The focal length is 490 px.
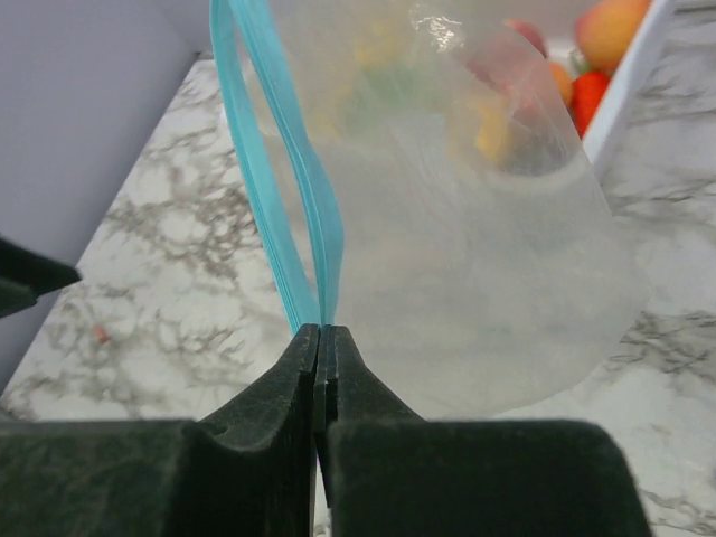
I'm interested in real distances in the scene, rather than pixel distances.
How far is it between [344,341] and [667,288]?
408 mm

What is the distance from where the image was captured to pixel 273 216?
140mm

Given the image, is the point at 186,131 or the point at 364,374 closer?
the point at 364,374

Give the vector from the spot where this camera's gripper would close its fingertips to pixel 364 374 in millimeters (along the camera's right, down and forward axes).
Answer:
(12, 2, -49)

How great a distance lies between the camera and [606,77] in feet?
1.64

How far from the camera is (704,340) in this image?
15.67 inches

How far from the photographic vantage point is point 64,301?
78.5cm

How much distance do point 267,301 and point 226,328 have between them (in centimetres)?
6.6

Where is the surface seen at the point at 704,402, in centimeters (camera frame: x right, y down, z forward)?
(27.0, 10.5, 38.0)

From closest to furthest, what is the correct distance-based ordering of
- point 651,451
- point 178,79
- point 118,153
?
point 651,451
point 118,153
point 178,79

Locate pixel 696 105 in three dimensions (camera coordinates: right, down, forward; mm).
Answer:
(337, -162, 487)

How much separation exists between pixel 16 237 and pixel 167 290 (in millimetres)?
301

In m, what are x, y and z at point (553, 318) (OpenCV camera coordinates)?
(0.119, 0.030, 0.297)

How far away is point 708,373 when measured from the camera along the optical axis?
38.7cm

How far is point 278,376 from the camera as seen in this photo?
99mm

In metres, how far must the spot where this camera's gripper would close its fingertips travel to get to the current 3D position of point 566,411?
0.34

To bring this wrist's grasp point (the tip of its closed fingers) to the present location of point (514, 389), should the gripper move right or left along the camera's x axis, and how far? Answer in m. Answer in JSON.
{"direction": "right", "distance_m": 0.106}

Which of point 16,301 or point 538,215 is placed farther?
point 16,301

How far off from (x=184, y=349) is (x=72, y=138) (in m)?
0.46

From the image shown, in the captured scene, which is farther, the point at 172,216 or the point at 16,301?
the point at 172,216

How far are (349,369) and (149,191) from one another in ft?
2.66

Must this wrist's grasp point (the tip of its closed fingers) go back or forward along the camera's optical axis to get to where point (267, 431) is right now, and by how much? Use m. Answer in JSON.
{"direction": "back", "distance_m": 0.080}

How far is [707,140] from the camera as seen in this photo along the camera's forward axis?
468 millimetres

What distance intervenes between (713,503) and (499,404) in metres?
0.20

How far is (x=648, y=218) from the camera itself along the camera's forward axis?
0.46 m

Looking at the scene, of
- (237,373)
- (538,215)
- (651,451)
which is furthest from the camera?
(237,373)

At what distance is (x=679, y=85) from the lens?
504mm
